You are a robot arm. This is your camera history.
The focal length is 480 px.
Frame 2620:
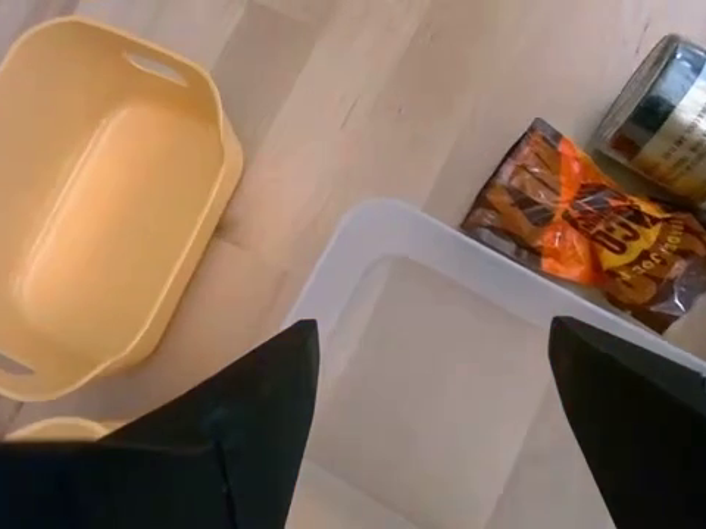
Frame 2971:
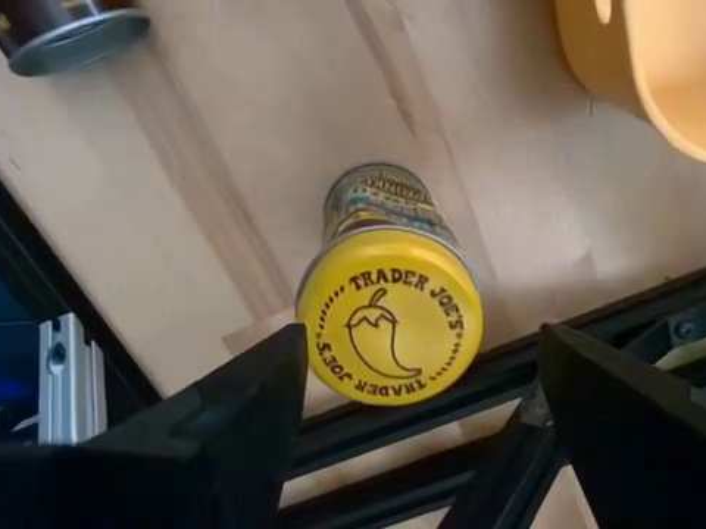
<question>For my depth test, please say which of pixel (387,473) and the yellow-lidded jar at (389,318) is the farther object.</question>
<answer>pixel (387,473)</answer>
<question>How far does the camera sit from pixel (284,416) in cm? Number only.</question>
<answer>8.5</answer>
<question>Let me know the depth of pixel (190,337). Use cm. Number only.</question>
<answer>24.9</answer>
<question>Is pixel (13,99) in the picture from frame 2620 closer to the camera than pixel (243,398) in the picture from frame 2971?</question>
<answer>No</answer>
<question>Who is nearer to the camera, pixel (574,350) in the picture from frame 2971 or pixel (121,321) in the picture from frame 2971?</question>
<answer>pixel (574,350) in the picture from frame 2971</answer>
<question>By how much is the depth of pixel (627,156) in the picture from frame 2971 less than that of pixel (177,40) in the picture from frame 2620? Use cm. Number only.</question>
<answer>7.5</answer>
